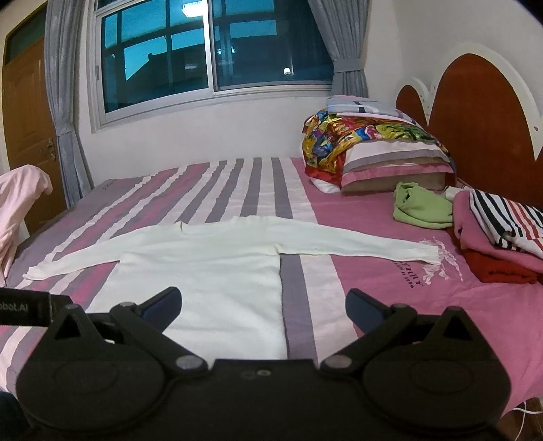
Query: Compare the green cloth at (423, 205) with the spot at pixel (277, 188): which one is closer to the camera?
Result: green cloth at (423, 205)
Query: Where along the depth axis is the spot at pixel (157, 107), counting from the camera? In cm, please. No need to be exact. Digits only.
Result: 137
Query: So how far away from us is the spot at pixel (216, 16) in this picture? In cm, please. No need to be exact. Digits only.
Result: 117
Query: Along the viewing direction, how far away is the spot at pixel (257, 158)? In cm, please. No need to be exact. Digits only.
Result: 148
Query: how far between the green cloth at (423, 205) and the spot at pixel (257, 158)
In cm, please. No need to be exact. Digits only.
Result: 106
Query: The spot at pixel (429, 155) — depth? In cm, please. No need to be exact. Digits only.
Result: 70
